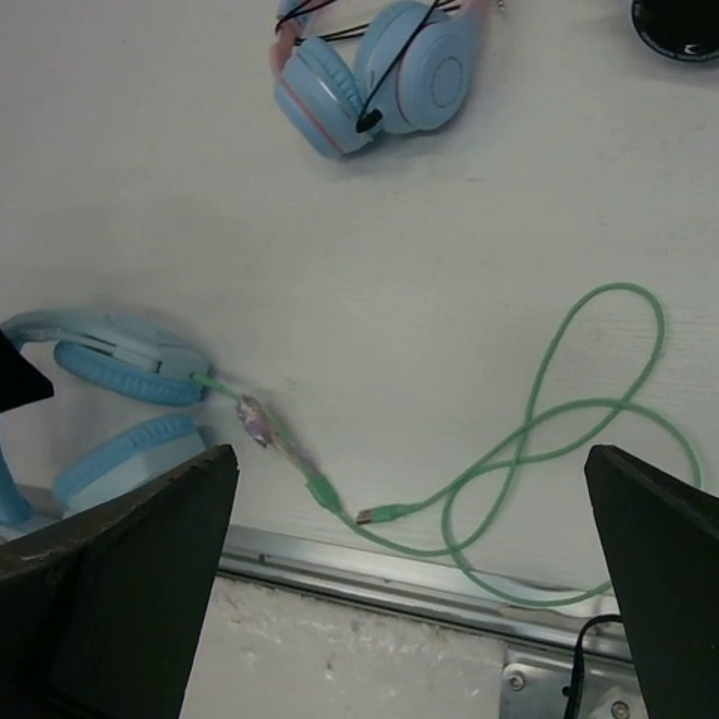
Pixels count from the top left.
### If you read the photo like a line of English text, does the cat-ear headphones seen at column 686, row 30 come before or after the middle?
after

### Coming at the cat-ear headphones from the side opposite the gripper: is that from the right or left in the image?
right

